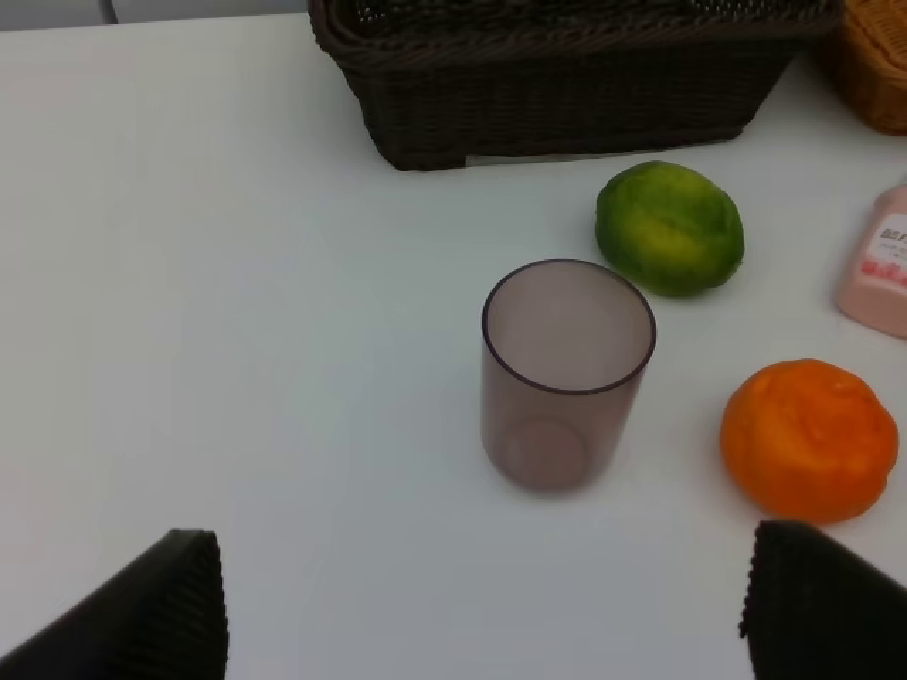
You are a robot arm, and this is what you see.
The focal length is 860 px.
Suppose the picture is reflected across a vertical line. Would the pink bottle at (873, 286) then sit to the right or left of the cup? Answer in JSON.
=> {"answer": "left"}
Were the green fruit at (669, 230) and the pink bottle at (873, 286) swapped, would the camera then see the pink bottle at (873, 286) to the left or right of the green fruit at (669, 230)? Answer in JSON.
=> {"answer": "left"}
